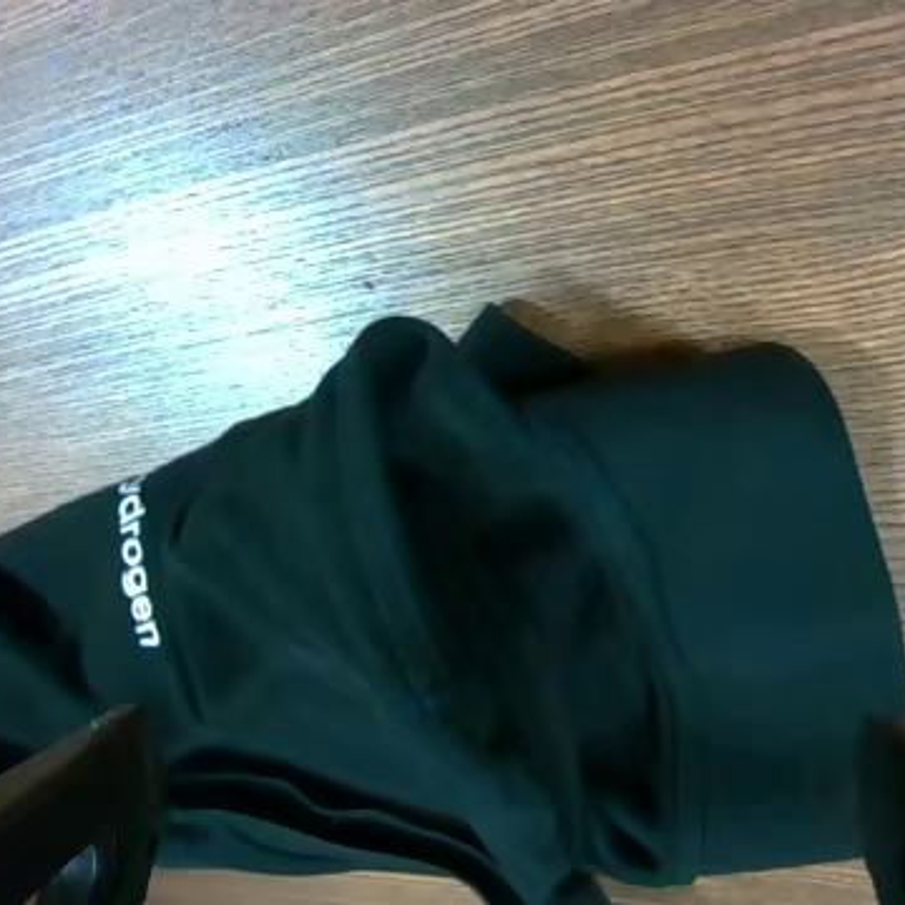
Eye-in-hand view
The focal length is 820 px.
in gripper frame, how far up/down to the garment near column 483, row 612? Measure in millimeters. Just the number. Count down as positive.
54
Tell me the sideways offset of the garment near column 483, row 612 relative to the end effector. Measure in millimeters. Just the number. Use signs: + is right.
-10
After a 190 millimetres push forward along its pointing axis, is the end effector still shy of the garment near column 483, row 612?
no
